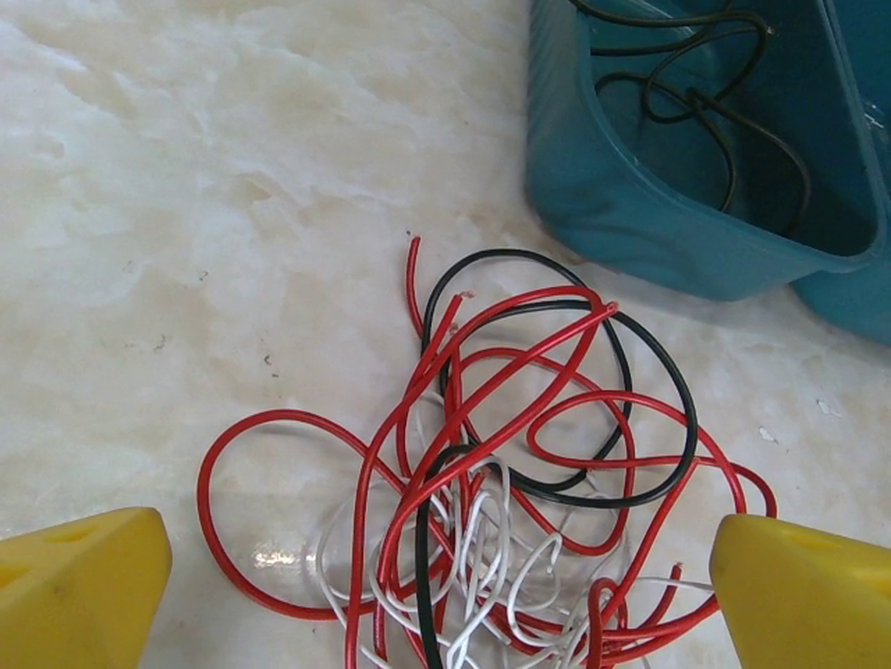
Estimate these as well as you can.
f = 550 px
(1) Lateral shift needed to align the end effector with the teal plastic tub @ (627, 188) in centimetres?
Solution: Right 7 centimeters
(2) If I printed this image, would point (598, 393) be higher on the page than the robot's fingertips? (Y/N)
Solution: Y
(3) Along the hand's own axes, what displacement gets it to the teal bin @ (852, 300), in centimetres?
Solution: Right 21 centimeters, then down 3 centimeters, then forward 19 centimeters
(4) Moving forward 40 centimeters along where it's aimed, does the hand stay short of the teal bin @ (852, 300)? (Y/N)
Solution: N
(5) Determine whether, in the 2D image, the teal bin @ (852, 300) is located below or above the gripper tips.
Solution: Above
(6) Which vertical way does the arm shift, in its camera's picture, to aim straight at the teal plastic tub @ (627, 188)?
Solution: Up
